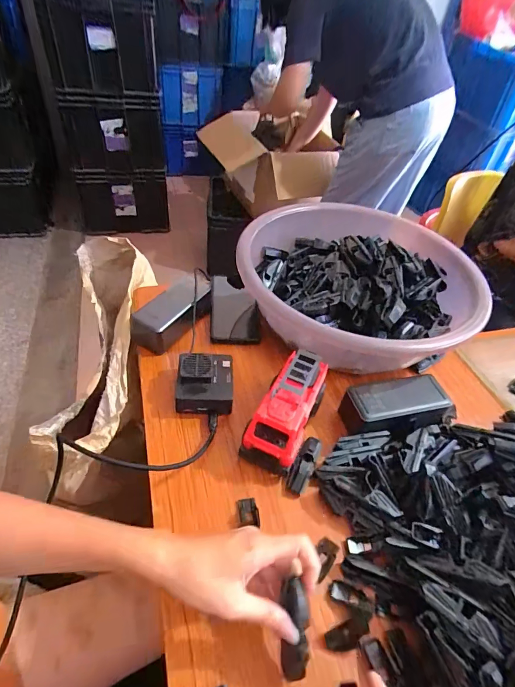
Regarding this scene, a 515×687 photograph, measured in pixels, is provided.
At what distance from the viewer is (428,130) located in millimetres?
1107

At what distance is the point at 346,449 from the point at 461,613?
6.97 inches

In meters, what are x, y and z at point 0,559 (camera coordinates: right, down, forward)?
(-0.196, 0.164, 0.285)

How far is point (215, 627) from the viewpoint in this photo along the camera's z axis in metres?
0.33

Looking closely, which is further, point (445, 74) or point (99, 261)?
point (445, 74)

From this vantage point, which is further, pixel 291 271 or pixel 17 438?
pixel 17 438

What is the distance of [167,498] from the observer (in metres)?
0.40

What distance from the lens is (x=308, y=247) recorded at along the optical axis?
672mm

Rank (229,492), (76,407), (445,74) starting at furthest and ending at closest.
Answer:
(445,74) > (76,407) > (229,492)

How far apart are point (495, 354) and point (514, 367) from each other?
0.03 meters

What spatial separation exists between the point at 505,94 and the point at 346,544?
234.2 cm

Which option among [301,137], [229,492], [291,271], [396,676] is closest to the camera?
[396,676]

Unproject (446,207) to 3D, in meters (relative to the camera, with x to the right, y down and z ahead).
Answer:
(0.482, -0.346, 0.952)

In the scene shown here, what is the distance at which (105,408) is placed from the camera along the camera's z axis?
475mm

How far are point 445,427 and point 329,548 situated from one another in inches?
8.86

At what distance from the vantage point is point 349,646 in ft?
1.06

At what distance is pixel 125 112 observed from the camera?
1.75m

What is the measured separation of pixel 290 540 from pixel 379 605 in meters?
0.13

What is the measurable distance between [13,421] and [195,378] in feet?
3.35

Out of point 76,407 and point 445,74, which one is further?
point 445,74

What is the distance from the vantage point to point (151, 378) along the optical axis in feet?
1.69

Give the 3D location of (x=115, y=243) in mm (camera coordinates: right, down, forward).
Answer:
(-275, -194, 726)

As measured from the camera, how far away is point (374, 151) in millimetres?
1178
